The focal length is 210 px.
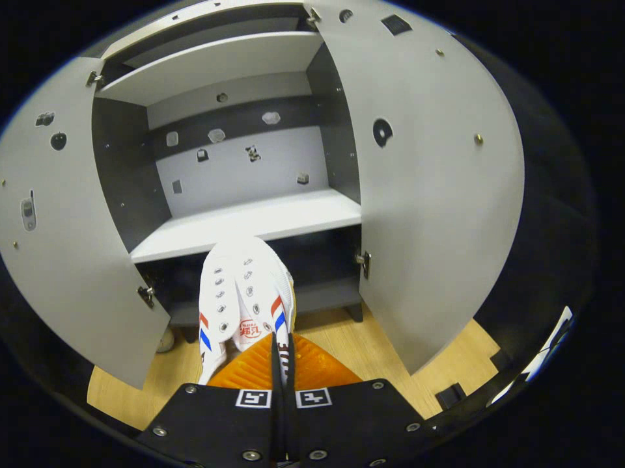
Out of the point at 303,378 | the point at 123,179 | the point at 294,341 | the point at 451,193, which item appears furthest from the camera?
the point at 123,179

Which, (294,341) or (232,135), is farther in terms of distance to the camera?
(232,135)

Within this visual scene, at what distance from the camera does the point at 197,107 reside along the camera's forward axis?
410 mm

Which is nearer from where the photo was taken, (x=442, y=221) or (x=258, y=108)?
(x=442, y=221)

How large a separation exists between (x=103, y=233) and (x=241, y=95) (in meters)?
0.52

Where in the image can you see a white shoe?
(243, 292)

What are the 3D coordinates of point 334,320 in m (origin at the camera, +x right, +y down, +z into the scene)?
(0.075, 0.288, 0.569)

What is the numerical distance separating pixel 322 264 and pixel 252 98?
0.59m

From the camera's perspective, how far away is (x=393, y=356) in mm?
426

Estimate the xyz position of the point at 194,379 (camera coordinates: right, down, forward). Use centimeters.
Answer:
(-29.8, 45.4, 36.3)

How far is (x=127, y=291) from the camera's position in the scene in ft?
0.96

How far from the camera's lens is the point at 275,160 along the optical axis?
56.2 cm

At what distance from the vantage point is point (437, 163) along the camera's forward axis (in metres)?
0.18

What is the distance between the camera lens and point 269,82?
1.418ft

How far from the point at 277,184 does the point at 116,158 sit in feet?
1.49

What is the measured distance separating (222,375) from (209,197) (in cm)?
58.1

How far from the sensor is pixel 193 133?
44.5 centimetres

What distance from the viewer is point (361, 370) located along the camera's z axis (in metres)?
0.40
